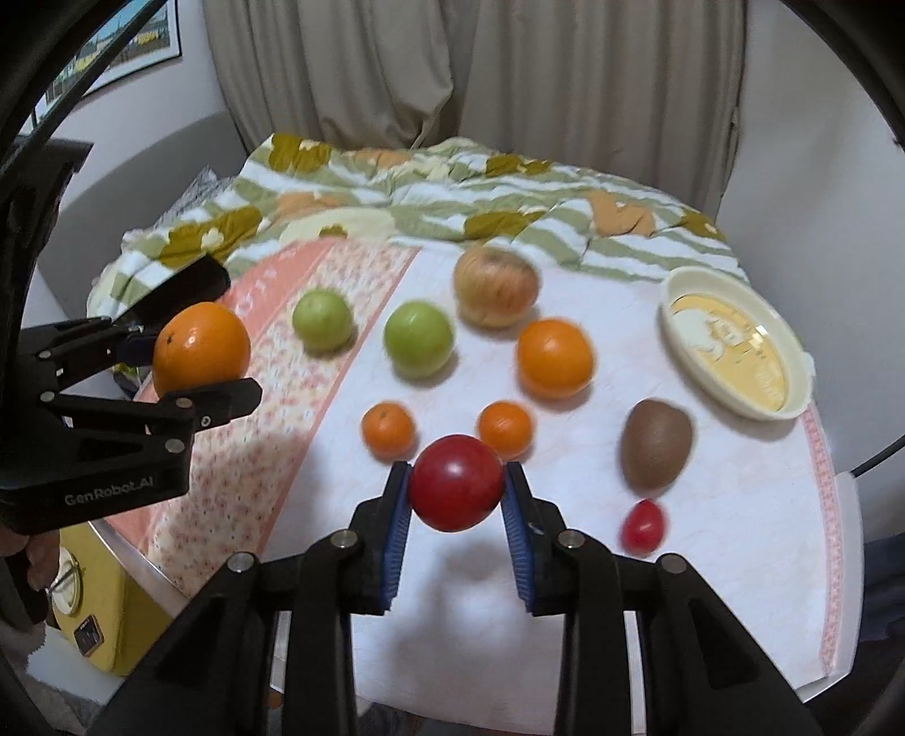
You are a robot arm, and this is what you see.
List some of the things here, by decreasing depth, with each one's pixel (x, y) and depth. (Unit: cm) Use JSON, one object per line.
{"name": "green fruit", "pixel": [322, 319], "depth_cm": 25.6}
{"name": "green fruit", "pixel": [418, 336], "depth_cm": 23.5}
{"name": "brown kiwi", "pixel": [658, 437], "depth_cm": 18.8}
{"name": "red cherry tomato", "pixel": [643, 530], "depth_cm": 16.9}
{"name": "red cherry tomato", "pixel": [456, 481], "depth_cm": 10.3}

